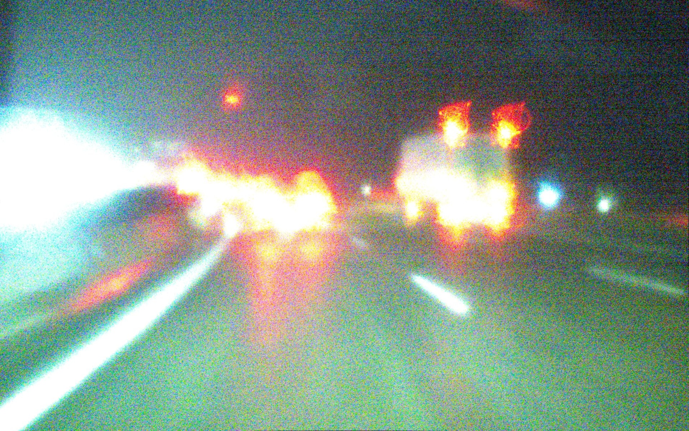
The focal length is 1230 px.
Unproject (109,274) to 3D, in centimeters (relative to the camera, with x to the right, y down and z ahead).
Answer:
(-353, 96, 1868)

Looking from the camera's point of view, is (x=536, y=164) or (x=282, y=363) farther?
(x=536, y=164)

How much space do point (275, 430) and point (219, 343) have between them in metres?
4.46

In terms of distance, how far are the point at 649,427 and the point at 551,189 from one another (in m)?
54.4

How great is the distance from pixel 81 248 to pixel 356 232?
17729mm

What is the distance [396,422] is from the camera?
320 inches

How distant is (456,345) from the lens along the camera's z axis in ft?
39.2

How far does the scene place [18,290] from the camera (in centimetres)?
1327

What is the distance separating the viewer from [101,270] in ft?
59.2

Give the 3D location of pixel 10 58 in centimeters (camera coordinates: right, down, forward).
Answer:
(-401, -184, 1486)

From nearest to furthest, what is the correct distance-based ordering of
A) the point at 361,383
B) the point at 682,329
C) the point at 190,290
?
1. the point at 361,383
2. the point at 682,329
3. the point at 190,290

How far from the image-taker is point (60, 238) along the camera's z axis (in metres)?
15.6

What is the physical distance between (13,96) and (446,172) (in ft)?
117

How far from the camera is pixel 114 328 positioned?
43.2 ft

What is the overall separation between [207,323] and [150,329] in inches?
24.7

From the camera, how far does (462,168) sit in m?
49.9

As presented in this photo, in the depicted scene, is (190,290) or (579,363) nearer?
(579,363)

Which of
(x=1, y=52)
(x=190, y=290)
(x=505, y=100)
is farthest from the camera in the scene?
(x=505, y=100)

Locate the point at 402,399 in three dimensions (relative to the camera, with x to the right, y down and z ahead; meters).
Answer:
(0.44, 1.36, 8.93)

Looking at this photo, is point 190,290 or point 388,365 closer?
point 388,365

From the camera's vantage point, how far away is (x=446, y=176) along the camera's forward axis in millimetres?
50000

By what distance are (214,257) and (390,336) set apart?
13717 millimetres

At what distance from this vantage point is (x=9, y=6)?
14.5 m
